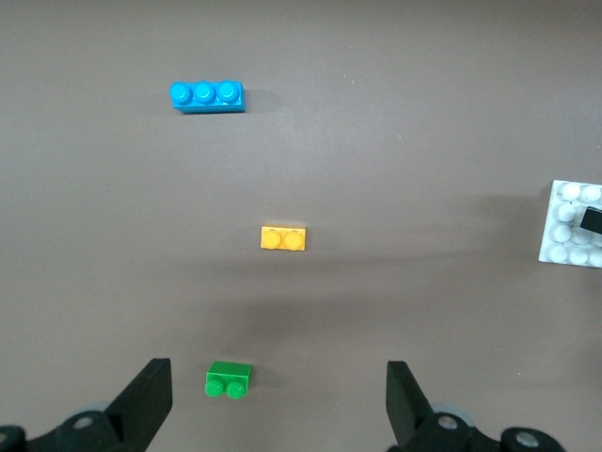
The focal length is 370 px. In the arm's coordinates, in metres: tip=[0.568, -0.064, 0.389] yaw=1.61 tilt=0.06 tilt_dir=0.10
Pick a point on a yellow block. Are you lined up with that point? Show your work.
Yellow block: pixel (289, 239)
Where the gripper would land: (295, 236)
Error right in the picture ≈ -0.009 m
Error up in the picture ≈ -0.005 m
Picture right, in the arm's axes = (cos(yaw), sin(yaw)) = (cos(1.61), sin(1.61)) = (-0.039, 0.999)
Picture up, in the arm's axes = (-sin(yaw), cos(yaw)) = (-0.999, -0.039)
Move = error right × picture right + error up × picture up = -0.009 × (-0.039, 0.999) + (-0.005) × (-0.999, -0.039) = (0.005, -0.009) m
Goal = tip + move = (0.568, -0.064) + (0.005, -0.009) = (0.573, -0.073) m
Length of the move = √(0.005² + (-0.009)²) = 0.010 m
Lined up (within 0.02 m)? 0.010 < 0.02, so yes
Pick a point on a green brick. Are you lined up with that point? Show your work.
Green brick: pixel (227, 377)
Where the gripper would land: (295, 236)
Error right in the picture ≈ -0.108 m
Error up in the picture ≈ -0.214 m
Picture right, in the arm's axes = (cos(yaw), sin(yaw)) = (cos(1.61), sin(1.61)) = (-0.039, 0.999)
Picture up, in the arm's axes = (-sin(yaw), cos(yaw)) = (-0.999, -0.039)
Move = error right × picture right + error up × picture up = -0.108 × (-0.039, 0.999) + (-0.214) × (-0.999, -0.039) = (0.218, -0.100) m
Goal = tip + move = (0.568, -0.064) + (0.218, -0.100) = (0.786, -0.164) m
Length of the move = √(0.218² + (-0.100)²) = 0.240 m
Lined up (within 0.02 m)? 0.240 ≥ 0.02, so no
